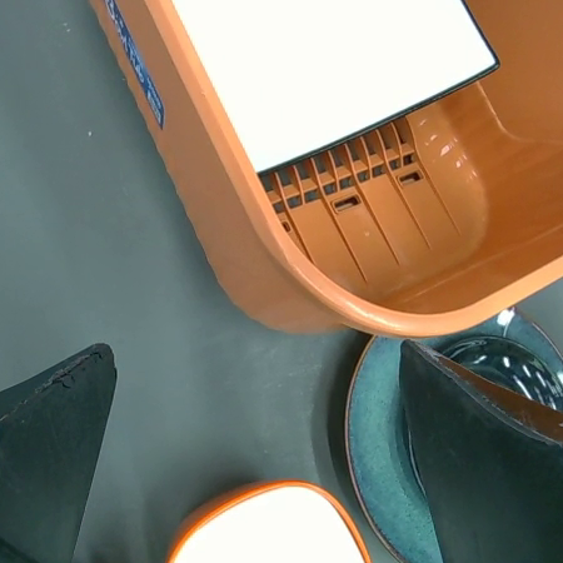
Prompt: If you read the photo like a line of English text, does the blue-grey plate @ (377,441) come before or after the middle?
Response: after

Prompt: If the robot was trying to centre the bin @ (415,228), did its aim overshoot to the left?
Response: yes

